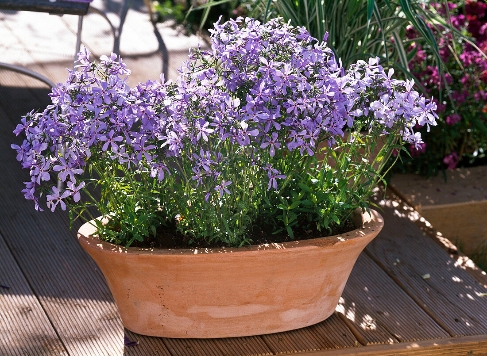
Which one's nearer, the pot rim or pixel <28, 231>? the pot rim
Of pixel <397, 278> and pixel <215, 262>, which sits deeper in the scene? pixel <397, 278>
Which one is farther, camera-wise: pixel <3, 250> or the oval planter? pixel <3, 250>
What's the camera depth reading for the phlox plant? 100.6 cm
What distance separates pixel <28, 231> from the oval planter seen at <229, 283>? 44.5 cm
